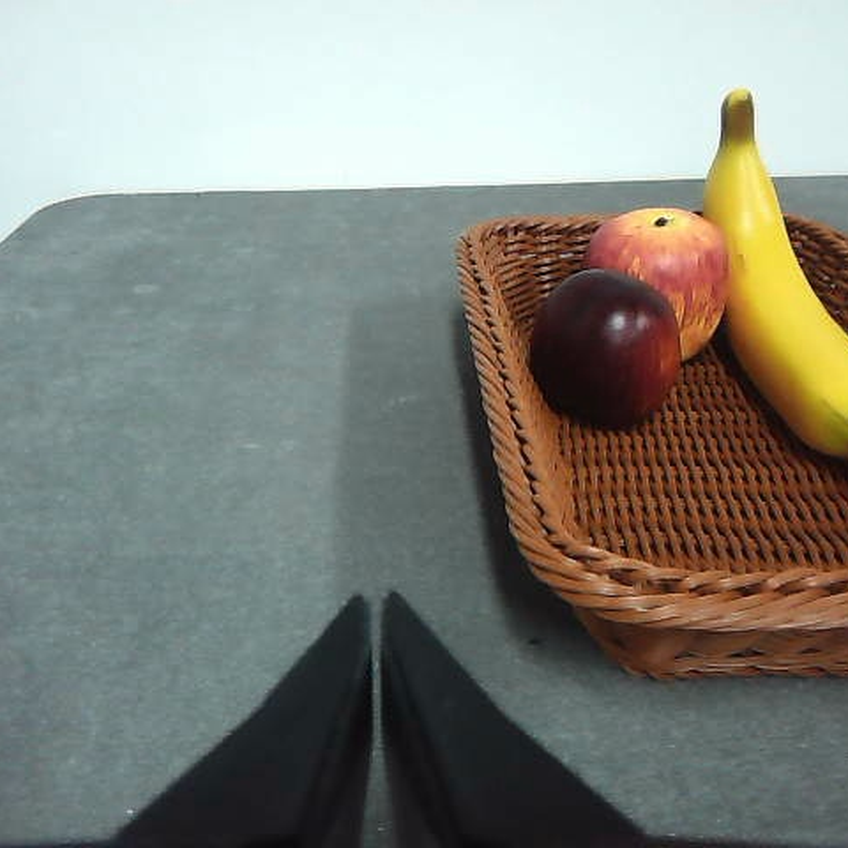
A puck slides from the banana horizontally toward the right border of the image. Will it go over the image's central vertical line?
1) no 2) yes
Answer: 1)
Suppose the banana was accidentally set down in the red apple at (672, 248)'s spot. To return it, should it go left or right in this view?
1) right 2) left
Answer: 1)
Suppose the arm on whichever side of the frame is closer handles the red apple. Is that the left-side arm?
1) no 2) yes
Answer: 1)
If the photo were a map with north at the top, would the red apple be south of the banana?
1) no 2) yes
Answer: 1)
